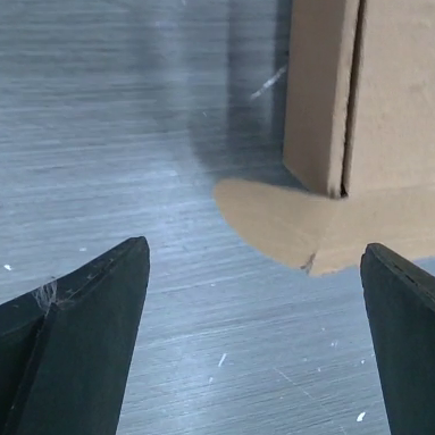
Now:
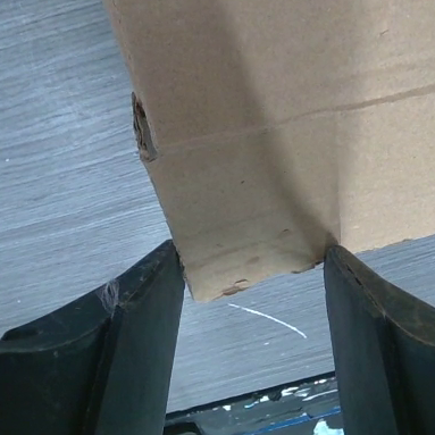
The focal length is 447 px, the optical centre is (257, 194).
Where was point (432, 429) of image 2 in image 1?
on the gripper
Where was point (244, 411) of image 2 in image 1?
out of view
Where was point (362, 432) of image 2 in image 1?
on the gripper
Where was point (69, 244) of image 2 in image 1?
hidden
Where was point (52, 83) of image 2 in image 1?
[173, 221]
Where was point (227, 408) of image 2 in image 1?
out of view
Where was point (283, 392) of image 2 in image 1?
out of view
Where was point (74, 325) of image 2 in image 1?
on the gripper
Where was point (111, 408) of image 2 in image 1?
on the gripper
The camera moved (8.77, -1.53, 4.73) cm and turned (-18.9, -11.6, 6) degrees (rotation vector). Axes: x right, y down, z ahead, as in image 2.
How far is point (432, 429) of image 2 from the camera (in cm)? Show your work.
Match in image 1: it moves with the camera, so can't triangulate
Depth by eye: about 6.2 cm
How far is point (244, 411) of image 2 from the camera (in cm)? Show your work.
Match in image 1: out of view, so can't triangulate
Depth by eye: about 39.7 cm
